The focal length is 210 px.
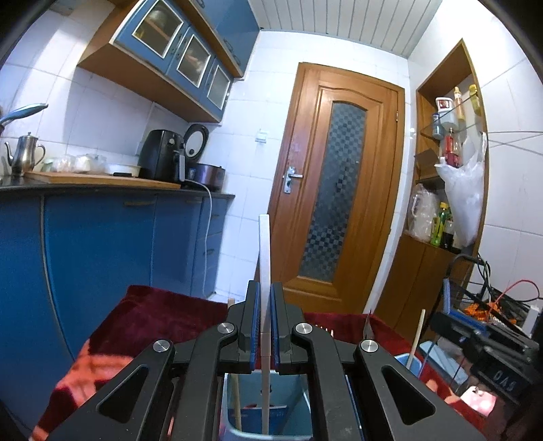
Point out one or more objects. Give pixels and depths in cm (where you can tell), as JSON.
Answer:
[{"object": "white chopstick", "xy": [264, 251]}, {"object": "pale blue utensil bin", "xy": [299, 390], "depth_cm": 13.6}]

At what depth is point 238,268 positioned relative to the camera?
5.051 ft

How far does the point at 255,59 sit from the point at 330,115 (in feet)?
2.657

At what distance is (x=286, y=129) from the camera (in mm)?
1319

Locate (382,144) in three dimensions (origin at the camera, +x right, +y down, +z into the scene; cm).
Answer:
(81.3, -61.8, 121.4)

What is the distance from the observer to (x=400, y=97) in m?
1.119

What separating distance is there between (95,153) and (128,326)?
3.241 feet

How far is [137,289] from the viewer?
363mm

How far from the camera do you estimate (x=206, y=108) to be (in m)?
1.151

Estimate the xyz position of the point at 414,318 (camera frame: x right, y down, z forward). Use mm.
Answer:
(722, 421, 776)

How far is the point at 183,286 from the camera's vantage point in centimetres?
107.6

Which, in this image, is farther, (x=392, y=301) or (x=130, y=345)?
(x=392, y=301)

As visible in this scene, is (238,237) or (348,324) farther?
(238,237)

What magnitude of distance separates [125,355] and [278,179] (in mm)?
1316

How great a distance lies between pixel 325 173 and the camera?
132.1 cm

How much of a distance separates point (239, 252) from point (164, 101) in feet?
3.868

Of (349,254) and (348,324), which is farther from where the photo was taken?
(349,254)

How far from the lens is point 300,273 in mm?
1449
